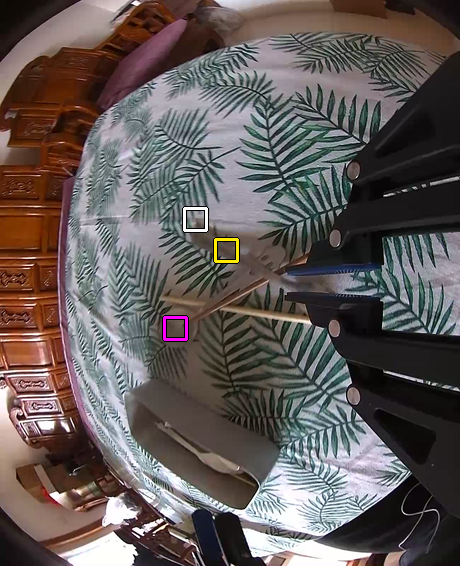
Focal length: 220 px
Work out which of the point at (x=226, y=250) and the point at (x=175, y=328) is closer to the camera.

the point at (x=226, y=250)

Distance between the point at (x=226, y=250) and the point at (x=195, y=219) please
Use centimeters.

5.3cm

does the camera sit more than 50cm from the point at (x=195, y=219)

nope

